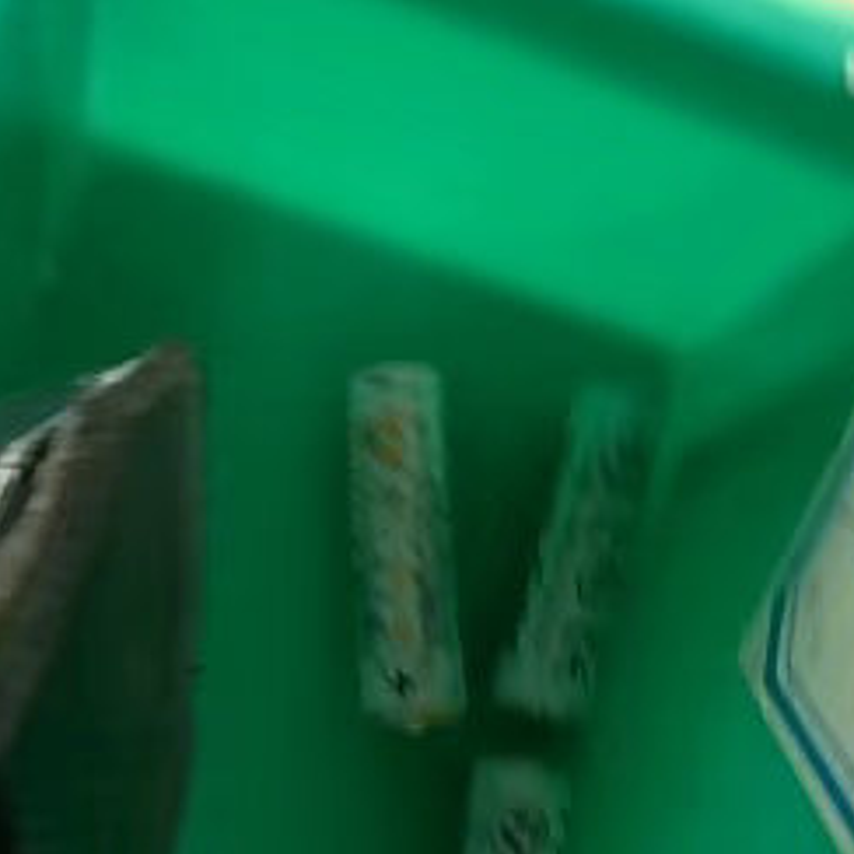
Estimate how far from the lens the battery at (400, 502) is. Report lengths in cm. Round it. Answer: 19
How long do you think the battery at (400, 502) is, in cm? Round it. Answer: 5
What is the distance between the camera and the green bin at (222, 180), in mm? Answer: 193
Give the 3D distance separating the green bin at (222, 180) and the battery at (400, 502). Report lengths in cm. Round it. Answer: 5
